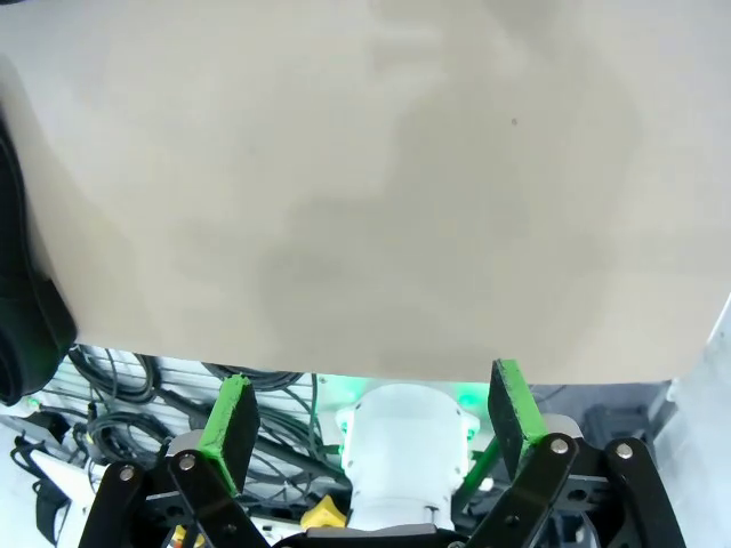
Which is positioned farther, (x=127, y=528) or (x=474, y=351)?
(x=474, y=351)

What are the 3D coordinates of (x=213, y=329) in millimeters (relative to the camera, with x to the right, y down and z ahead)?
(-113, 32, 289)

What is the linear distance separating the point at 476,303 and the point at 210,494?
19.9 centimetres

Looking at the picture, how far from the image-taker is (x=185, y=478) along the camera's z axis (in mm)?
84

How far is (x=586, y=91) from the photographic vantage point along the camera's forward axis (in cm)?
16.8

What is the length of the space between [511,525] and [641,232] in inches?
8.04

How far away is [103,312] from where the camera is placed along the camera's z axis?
11.75 inches

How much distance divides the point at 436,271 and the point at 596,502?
0.167 meters

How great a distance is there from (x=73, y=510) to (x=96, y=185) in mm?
2662

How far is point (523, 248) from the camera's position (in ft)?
0.728

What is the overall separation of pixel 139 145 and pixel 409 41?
16.4cm

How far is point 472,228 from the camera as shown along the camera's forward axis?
22.0 cm

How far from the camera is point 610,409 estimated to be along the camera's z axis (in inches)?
60.66

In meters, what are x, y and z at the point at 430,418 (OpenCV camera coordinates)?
(0.074, 0.155, 0.464)

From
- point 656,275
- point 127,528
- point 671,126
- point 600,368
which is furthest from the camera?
point 600,368

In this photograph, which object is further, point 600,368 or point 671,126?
point 600,368

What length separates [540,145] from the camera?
0.188 metres

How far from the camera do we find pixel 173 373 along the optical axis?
55.8cm

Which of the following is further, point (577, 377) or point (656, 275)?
point (577, 377)

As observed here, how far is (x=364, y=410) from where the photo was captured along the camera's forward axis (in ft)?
1.610

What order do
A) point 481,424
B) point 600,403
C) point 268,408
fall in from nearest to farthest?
point 481,424 < point 268,408 < point 600,403

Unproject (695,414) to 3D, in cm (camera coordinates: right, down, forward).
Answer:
(126.0, 49.7, 117.4)

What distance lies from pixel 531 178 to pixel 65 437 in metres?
1.086
